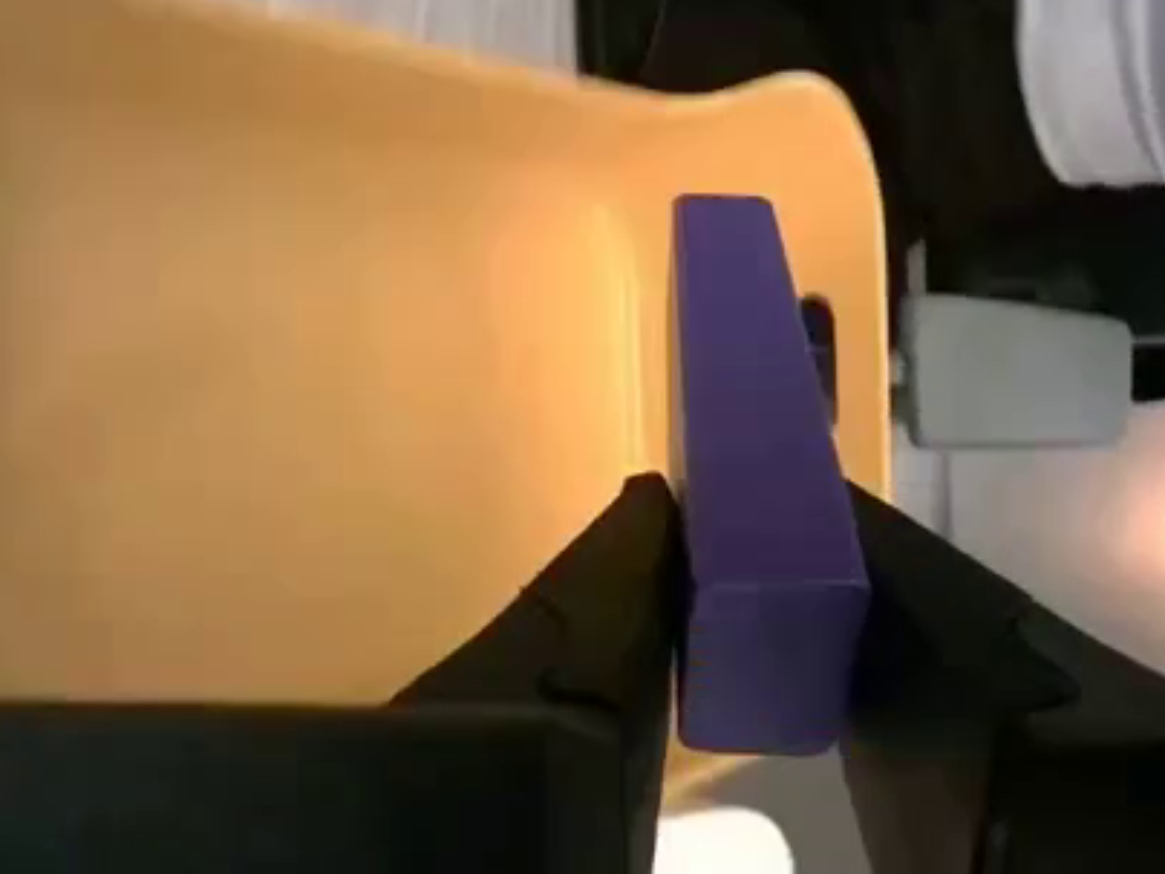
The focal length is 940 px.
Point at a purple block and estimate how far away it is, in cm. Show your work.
Position in the image: (762, 460)
Opposite edges: (675, 476), (840, 472)
Size in the image = √((840 − 675)² + (476 − 472)²) = 165 px
True size ≈ 1.6 cm
Depth = focal length × true size / size in the image = 940 × 1.6 / 165 = 9.1 cm
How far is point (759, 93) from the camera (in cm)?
21.1
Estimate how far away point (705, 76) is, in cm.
27.8
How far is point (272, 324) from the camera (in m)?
0.19
